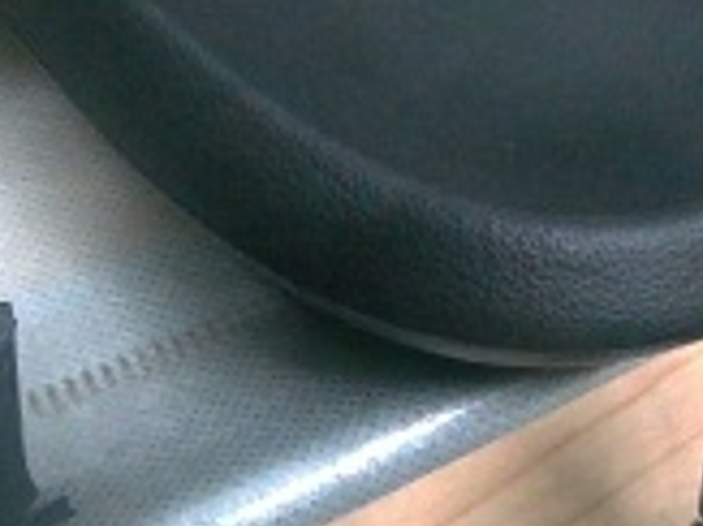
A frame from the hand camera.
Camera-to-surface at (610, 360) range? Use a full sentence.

The camera's distance to the surface at (610, 360) comes out to 89 millimeters.

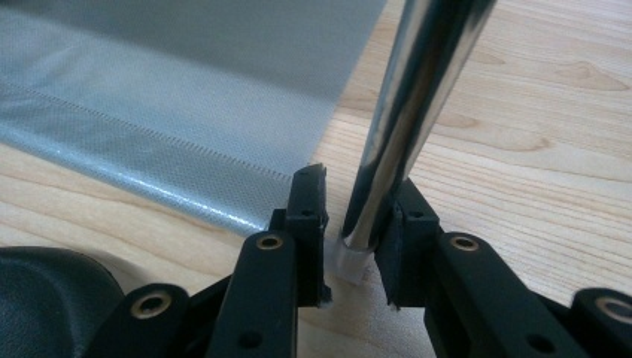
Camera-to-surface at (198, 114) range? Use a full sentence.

The camera's distance to the surface at (198, 114) comes out to 152 millimeters.

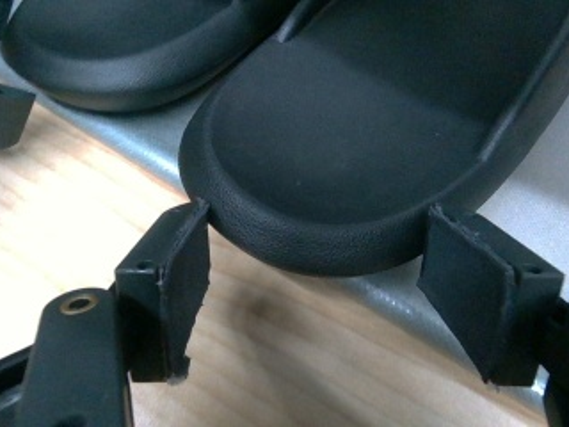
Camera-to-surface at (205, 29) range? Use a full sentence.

The camera's distance to the surface at (205, 29) comes out to 141 millimeters.

